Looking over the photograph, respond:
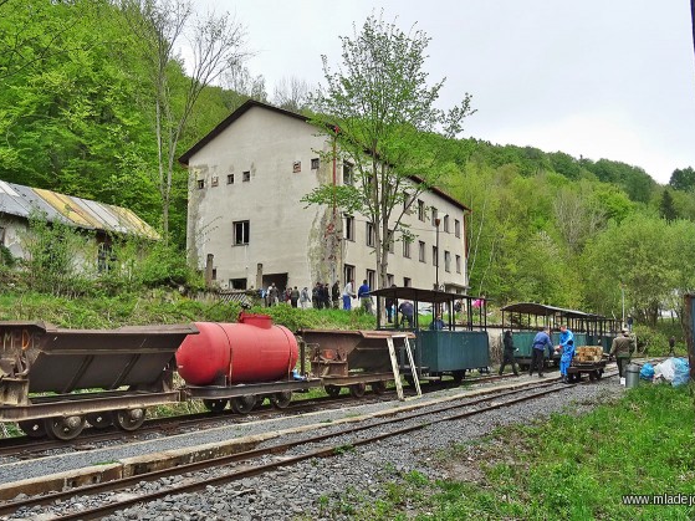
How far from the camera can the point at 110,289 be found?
61.2 ft

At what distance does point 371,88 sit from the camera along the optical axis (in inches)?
1115

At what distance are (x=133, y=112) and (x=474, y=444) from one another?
3350 cm

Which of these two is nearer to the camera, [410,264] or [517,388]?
[517,388]

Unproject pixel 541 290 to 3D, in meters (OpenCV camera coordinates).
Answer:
(17.94, 2.76, 58.95)

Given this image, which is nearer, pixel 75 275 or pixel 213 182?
pixel 75 275

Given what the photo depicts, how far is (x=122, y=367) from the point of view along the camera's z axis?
1121cm

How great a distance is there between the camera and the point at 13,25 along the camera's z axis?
13851 millimetres

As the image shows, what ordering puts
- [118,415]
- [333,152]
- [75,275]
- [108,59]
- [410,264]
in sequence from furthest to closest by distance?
[410,264], [108,59], [333,152], [75,275], [118,415]

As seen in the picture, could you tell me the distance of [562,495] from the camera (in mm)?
6752

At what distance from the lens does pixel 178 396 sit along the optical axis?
39.9 feet

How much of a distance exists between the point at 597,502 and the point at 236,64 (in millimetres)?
26110

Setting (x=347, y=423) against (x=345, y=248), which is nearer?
(x=347, y=423)

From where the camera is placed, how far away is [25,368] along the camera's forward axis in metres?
9.63

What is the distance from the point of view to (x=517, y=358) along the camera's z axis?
2913 cm

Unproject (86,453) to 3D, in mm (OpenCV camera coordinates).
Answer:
(-3671, 2709, 8891)

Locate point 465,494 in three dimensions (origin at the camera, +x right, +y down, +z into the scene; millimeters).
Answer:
(1337, 2646, 7206)

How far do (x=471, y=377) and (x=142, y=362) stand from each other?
16.7m

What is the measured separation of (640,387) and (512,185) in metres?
58.3

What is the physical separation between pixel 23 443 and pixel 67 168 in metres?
29.7

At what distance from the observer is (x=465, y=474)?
8.35 meters

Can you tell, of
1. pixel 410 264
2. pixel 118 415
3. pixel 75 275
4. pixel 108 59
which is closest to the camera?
pixel 118 415

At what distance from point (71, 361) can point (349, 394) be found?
9525mm
